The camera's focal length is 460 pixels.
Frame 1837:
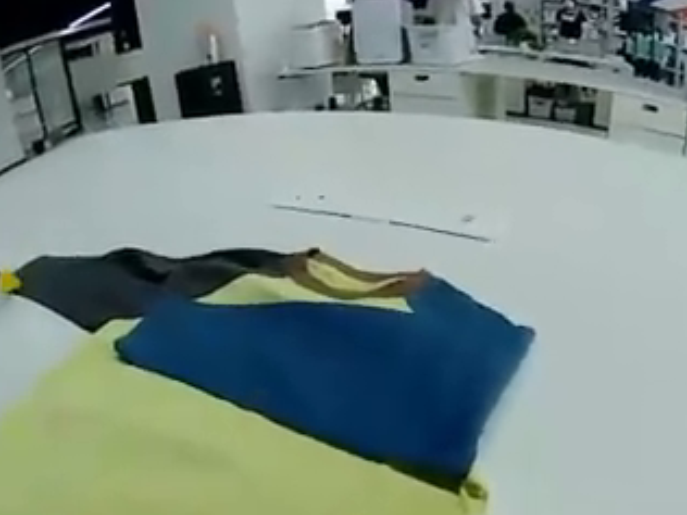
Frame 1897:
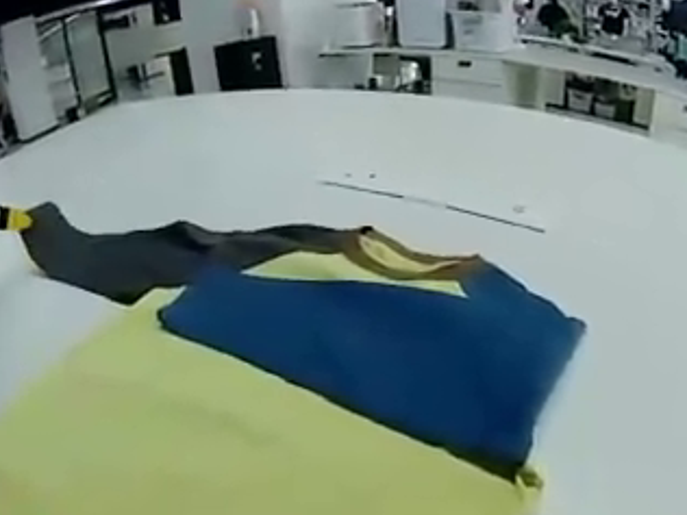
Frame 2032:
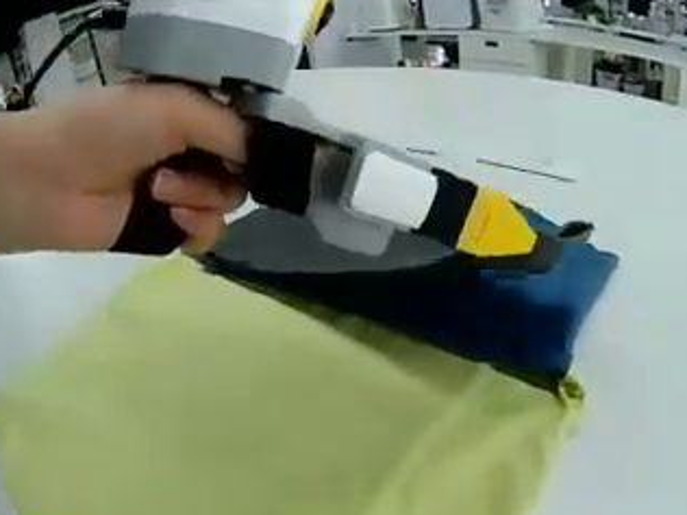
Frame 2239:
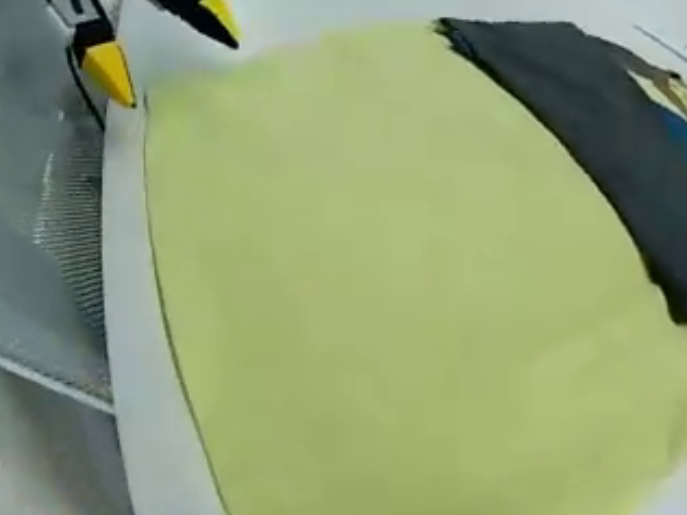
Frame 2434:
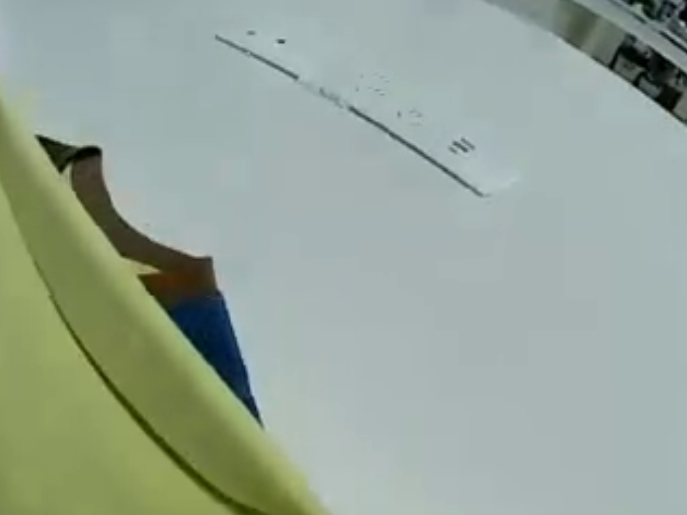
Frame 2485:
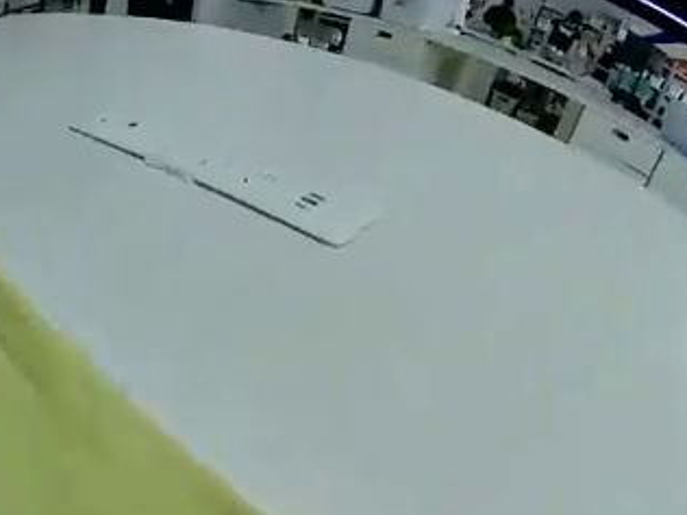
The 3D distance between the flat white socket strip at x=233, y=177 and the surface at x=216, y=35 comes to 64.8 cm.
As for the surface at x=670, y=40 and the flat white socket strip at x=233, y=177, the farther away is the surface at x=670, y=40.
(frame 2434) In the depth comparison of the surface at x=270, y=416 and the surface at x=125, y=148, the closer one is the surface at x=270, y=416.
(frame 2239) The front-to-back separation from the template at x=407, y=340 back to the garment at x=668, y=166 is 6.5 cm.
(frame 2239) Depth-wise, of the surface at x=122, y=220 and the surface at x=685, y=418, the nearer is the surface at x=685, y=418.
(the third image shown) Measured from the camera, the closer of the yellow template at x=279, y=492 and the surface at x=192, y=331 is the yellow template at x=279, y=492.
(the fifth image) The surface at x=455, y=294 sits 21.1 cm from the camera.
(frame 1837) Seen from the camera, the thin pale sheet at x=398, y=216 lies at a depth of 54.3 cm.
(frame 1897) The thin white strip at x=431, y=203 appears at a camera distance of 52.0 cm.
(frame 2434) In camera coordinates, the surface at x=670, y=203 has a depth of 35.1 cm.
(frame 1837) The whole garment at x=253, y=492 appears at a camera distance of 23.0 cm.
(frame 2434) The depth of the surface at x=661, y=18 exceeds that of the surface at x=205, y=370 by 335.0 cm.
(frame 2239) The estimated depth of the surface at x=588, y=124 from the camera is 24.8 cm.
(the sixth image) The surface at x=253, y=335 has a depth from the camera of 20.4 cm.
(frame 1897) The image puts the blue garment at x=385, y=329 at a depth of 32.5 cm.
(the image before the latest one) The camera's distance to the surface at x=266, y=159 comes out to 25.4 cm.
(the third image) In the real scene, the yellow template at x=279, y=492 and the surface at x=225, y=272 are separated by 20.7 cm, point to point.
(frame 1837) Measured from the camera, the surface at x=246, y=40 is 259.3 cm away.
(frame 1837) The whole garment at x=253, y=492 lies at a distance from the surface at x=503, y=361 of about 18.6 cm.
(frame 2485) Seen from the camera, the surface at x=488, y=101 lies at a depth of 426.0 cm.
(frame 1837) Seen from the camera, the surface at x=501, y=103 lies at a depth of 288.9 cm.
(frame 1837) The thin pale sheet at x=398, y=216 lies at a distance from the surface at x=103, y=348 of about 35.4 cm.
